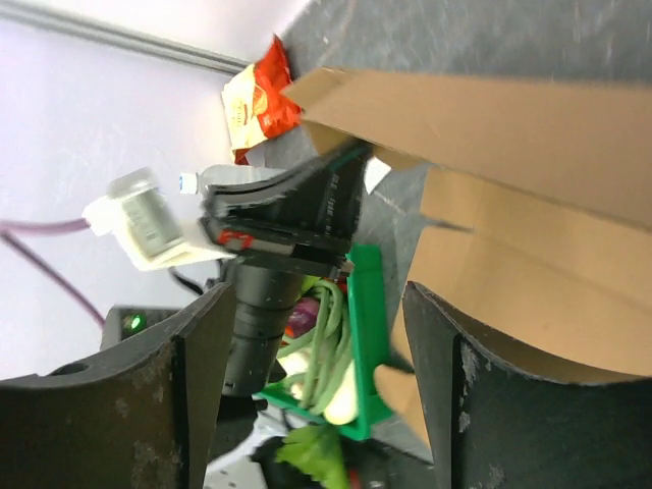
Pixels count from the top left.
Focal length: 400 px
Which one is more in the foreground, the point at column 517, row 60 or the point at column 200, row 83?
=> The point at column 517, row 60
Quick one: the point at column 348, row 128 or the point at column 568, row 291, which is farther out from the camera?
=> The point at column 568, row 291
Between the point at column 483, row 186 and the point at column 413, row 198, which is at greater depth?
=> The point at column 413, row 198
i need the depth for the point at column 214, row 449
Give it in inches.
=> Around 11.9 inches
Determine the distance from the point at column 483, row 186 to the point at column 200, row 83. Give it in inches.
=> Around 27.9 inches
